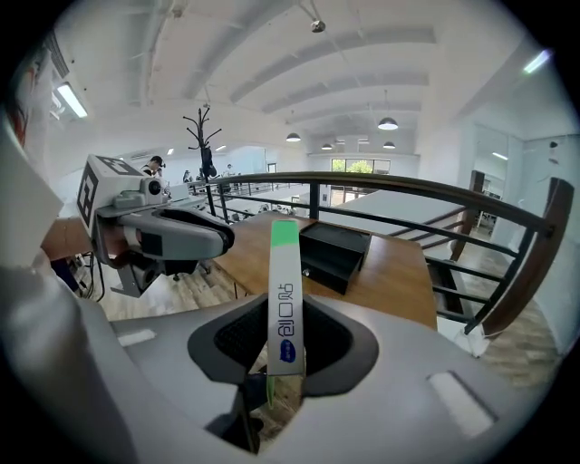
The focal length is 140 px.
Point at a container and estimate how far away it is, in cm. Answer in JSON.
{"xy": [334, 255], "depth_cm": 43.6}
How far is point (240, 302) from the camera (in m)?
0.08
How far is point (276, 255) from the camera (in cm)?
10.2
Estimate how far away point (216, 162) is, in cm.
389.7
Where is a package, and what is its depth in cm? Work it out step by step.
Location: (285, 300)
Opposite edges: (268, 297), (302, 297)
Span in the image = 302 - 268 = 34 px
True span: about 2.3 cm
Depth = focal length * true span / span in the image = 140 * 2.3 / 34 = 9.5 cm
